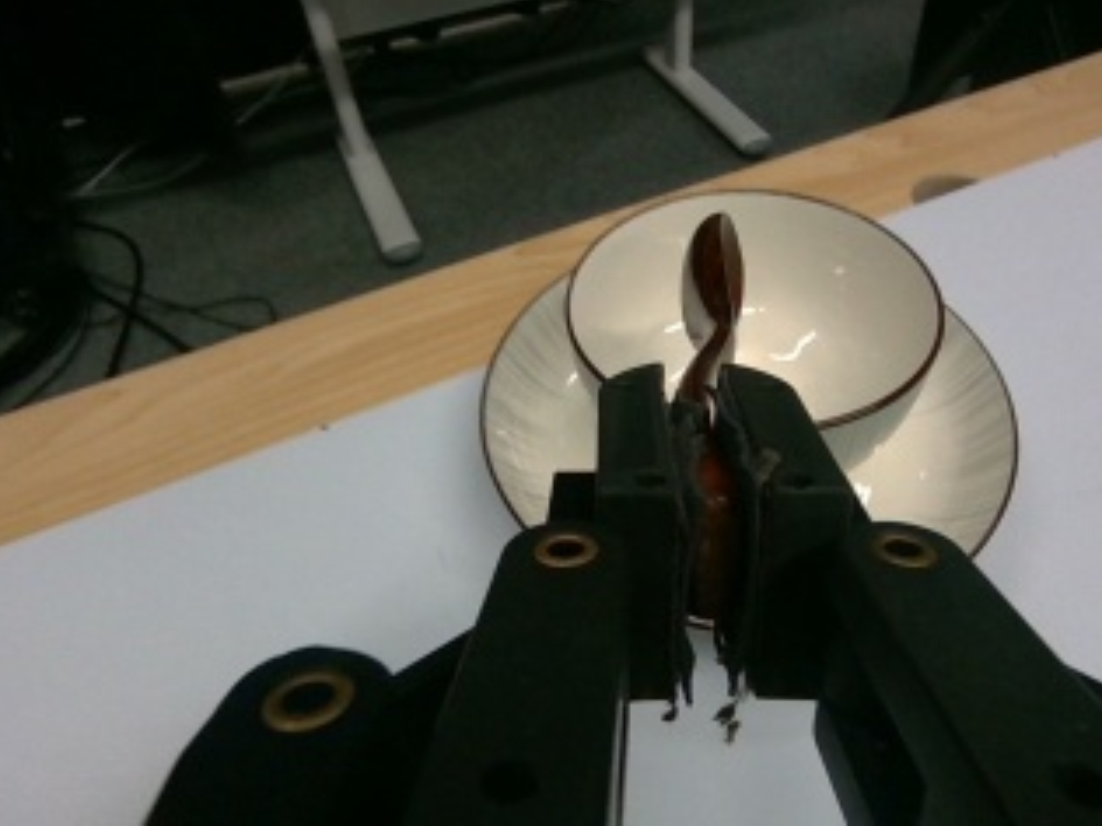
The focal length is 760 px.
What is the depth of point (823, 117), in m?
1.598
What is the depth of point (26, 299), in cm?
124.3
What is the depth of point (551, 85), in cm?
176.1
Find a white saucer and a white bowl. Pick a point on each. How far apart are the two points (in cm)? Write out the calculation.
White saucer: pixel (935, 481), depth ≈ 25.1 cm
White bowl: pixel (844, 306), depth ≈ 26.2 cm
Offset in the image plane ≈ 6.5 cm
Depth offset = 26.2 - 25.1 = 1.1 cm
Straight-line distance = √(offset in the image plane² + depth offset²) = √(6.5² + 1.1²) = 6.6 cm
